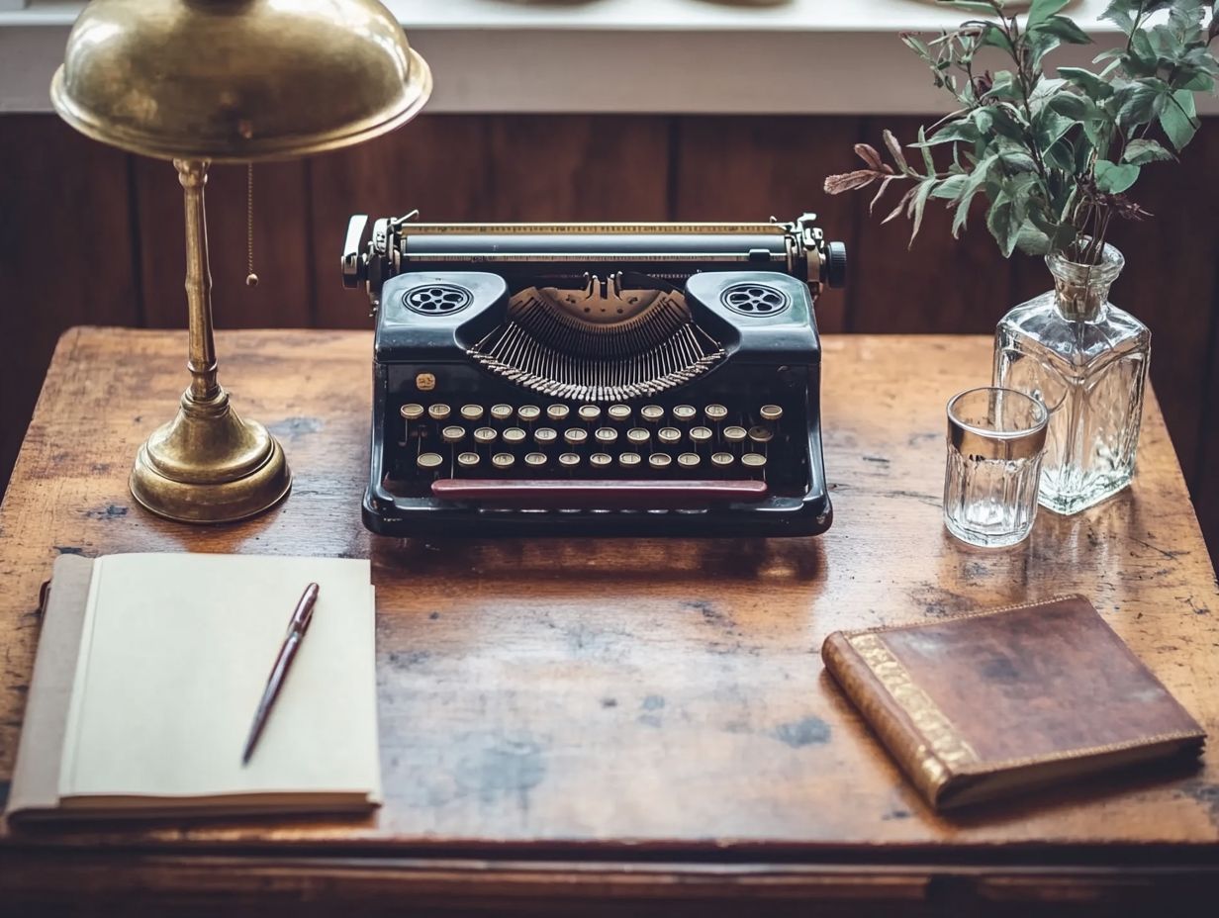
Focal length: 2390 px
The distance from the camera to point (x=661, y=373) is 1465 mm.
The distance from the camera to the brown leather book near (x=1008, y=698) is 1261 mm.
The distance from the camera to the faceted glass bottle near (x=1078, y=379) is 1418 mm.
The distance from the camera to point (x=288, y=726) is 1242 mm.
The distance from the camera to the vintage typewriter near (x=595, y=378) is 1481 mm.
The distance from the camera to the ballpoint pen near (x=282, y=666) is 1276 mm.
